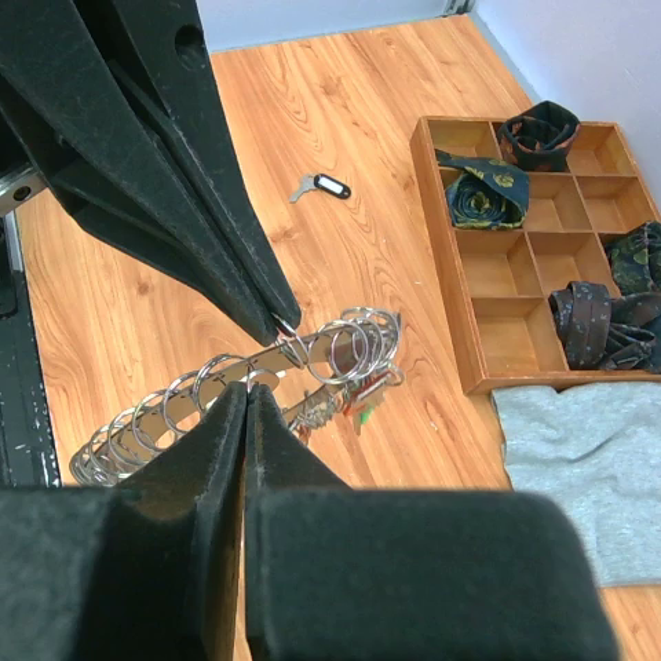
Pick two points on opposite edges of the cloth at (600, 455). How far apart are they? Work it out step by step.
True size ~ 17.6 cm
Edge pixels: (588, 384), (623, 582)
Size in pixels = sqrt((623 - 588)**2 + (582 - 384)**2) = 201 px
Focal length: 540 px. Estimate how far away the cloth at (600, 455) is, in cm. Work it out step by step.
Distance = focal length * true size / size in pixels = 540 * 17.6 / 201 = 47.3 cm
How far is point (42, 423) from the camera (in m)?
0.50
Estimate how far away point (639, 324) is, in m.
0.53
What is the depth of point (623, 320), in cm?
52.4
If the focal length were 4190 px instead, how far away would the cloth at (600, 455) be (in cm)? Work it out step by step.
Distance = focal length * true size / size in pixels = 4190 * 17.6 / 201 = 366.9 cm
